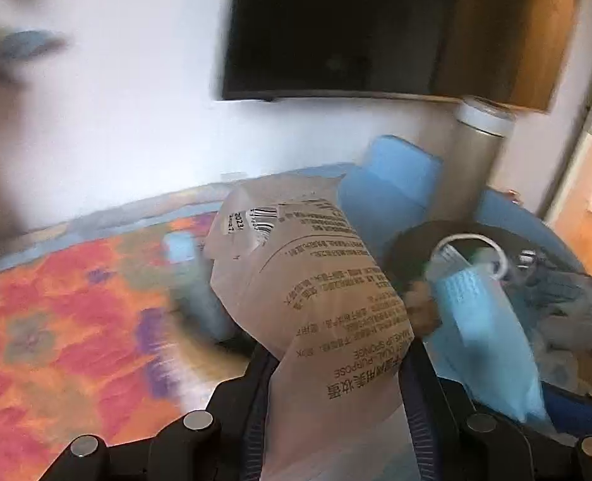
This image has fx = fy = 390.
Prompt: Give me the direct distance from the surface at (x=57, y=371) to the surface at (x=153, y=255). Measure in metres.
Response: Estimated: 0.164 m.

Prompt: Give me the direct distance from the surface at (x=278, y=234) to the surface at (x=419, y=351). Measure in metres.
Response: Estimated: 0.052 m.

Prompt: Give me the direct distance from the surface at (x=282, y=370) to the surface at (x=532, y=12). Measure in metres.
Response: Estimated: 0.854 m.

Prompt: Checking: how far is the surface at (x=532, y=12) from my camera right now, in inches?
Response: Roughly 23.1 in.

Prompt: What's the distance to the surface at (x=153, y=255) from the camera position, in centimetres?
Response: Roughly 39.1 cm from the viewpoint.

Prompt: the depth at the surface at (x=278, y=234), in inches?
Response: 4.2 in.

